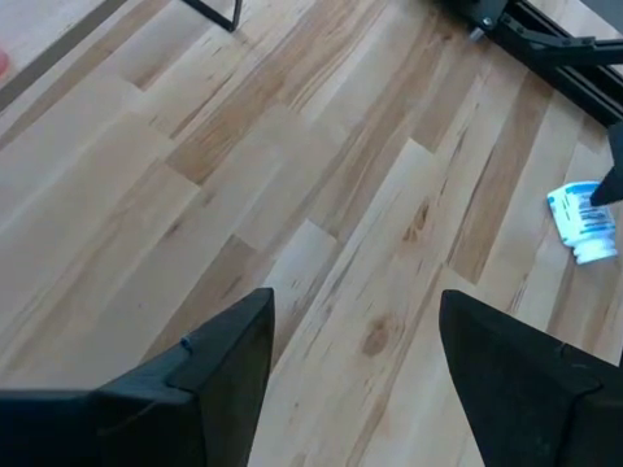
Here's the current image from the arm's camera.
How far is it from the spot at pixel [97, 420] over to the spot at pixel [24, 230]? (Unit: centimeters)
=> 33.7
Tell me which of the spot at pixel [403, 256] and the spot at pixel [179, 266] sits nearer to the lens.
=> spot at pixel [179, 266]
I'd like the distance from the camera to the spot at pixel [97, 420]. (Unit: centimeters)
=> 3.6
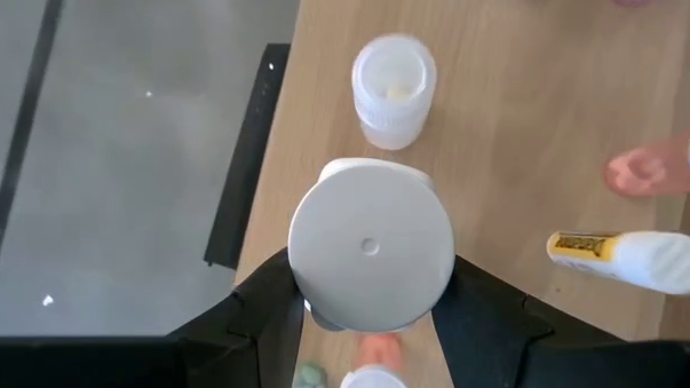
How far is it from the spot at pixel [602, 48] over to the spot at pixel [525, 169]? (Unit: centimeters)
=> 6.9
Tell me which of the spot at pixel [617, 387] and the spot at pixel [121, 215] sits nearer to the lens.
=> spot at pixel [617, 387]
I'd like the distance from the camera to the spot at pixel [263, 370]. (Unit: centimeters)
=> 6.3
